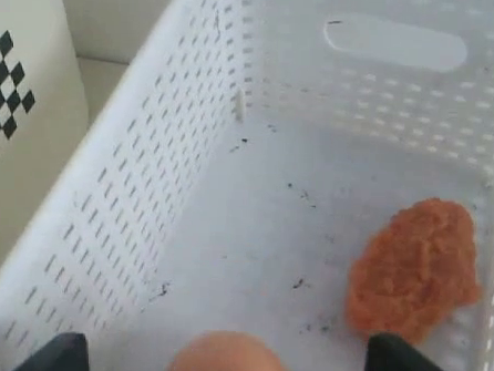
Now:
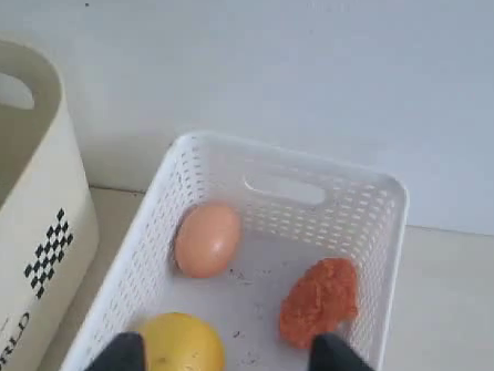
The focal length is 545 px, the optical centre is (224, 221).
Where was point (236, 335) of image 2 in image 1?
[297, 283]
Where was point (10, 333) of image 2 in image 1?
out of view
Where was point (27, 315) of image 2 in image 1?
out of view
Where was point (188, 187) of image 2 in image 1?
[229, 44]
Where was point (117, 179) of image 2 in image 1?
[120, 47]
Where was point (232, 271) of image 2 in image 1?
[291, 187]
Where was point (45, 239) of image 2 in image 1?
out of view
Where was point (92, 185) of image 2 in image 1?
[83, 58]
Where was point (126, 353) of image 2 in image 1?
on the gripper
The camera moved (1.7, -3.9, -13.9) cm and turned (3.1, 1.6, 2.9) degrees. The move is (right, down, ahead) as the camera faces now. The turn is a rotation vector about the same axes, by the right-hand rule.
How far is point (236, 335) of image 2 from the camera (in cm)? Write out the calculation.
Same point in image 1: (297, 283)
Lens distortion: small
With the camera's turn undone = (297, 283) rotated by (-3.1, -1.6, -2.9) degrees = (286, 309)
Shift in x = 286 - 236 = 50 px
Pixels from centre = 286 - 224 = 62 px
Depth = (focal length * move right - pixels from centre * move ahead) / shift = (545 * 1.7 - 62 * (-13.9)) / 50 = (926.5 - (-861.8)) / 50 = 1788.3 / 50 = 35.8 cm
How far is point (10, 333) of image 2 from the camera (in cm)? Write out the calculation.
Same point in image 1: out of view, so can't triangulate
Depth by eye ≈ 29.2 cm
